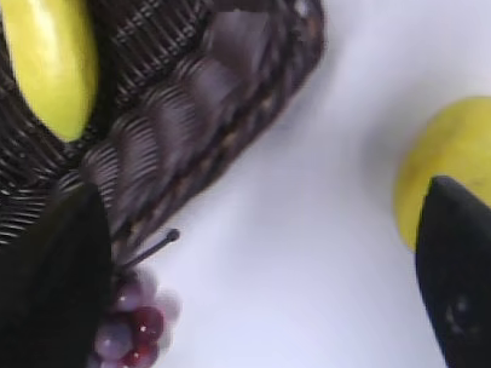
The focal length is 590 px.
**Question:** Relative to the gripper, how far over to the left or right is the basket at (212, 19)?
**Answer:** 0.022 m left

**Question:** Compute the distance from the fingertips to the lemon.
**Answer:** 0.150 m

